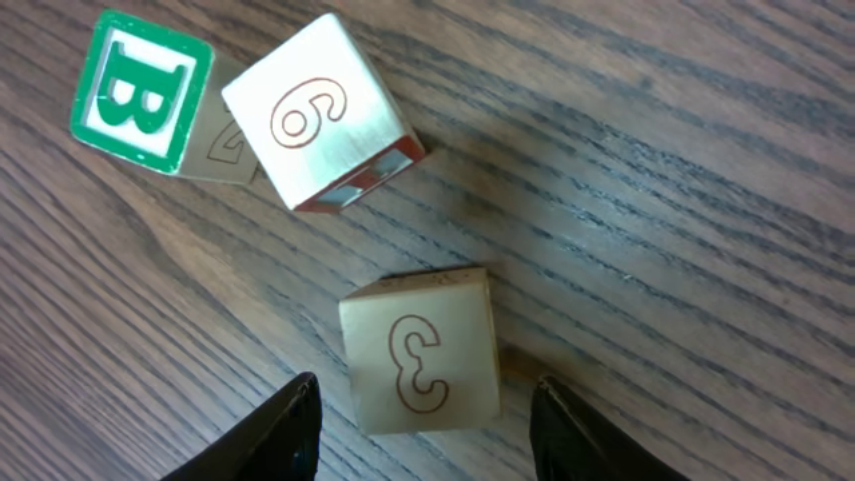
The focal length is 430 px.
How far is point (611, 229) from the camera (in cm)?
10.8
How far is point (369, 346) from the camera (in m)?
0.087
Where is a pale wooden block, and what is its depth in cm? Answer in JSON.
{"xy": [417, 319], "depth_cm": 8.6}
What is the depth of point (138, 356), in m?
0.131
